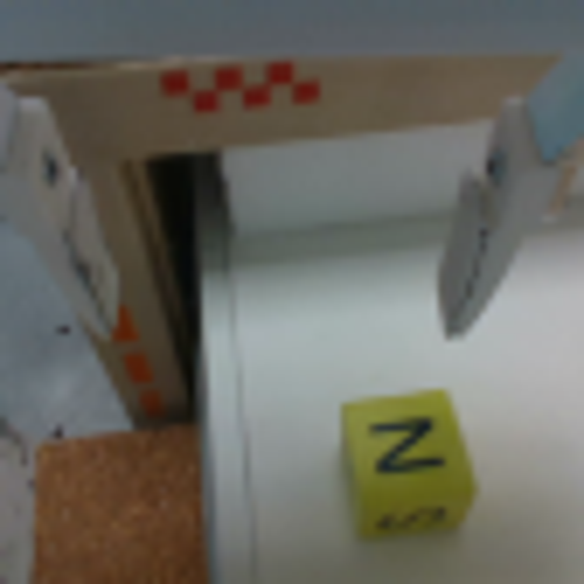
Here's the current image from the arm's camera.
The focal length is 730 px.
Q1. From the camera, how far is the surface at x=420, y=413? In inches, please. Digits only.
A1. 8.9

Q2. Camera distance of the surface at x=337, y=302? In inches, please. Digits only.
A2. 11.5

Q3. Which has the larger depth value, the surface at x=59, y=302 or the surface at x=198, y=135?
A3. surface at x=59, y=302

Q4. What's the camera's distance to the surface at x=274, y=309? In inches, please. Digits only.
A4. 11.4

Q5. Guess how far the surface at x=358, y=267 is from the lens. In inches, please. Digits only.
A5. 11.9

Q6. Find the distance between the surface at x=177, y=219 and the camera. In inches, please. Digits only.
A6. 15.6

